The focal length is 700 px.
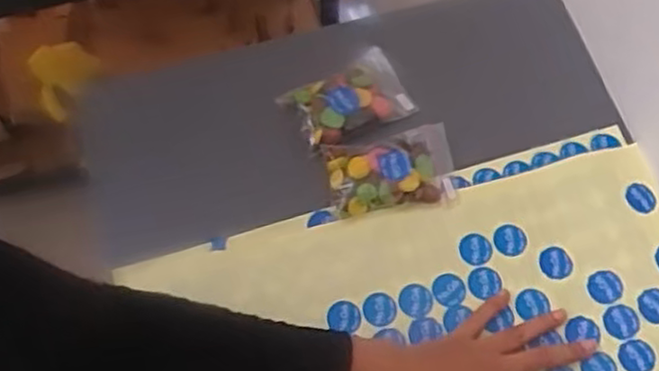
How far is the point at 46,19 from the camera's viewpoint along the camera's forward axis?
1.36 metres

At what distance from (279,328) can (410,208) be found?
0.17 meters

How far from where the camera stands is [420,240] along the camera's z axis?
61.6cm

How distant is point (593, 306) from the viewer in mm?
595

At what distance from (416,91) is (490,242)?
17.8 cm

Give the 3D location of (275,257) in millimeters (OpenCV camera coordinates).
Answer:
(-48, 63, 616)

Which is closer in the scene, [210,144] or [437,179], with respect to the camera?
[437,179]

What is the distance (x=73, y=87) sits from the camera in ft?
4.09

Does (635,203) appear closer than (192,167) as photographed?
Yes

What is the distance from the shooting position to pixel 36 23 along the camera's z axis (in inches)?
53.39

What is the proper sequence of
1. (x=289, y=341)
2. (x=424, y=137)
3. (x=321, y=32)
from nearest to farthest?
(x=289, y=341) < (x=424, y=137) < (x=321, y=32)

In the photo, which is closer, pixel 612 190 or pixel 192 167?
pixel 612 190

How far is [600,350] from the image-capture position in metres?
0.58

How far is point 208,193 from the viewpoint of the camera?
31.79 inches

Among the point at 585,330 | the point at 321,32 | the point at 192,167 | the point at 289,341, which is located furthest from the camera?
the point at 192,167

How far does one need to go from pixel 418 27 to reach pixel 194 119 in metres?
0.26

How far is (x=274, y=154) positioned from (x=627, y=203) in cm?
36.8

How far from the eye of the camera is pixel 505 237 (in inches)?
24.45

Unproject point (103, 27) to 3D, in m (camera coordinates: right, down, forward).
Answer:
(-0.452, -0.316, 1.408)

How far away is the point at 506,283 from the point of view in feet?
1.98

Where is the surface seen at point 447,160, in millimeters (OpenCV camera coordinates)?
(111, -23, 658)

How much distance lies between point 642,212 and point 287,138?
0.37 m

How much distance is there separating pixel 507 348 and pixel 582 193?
16.6cm
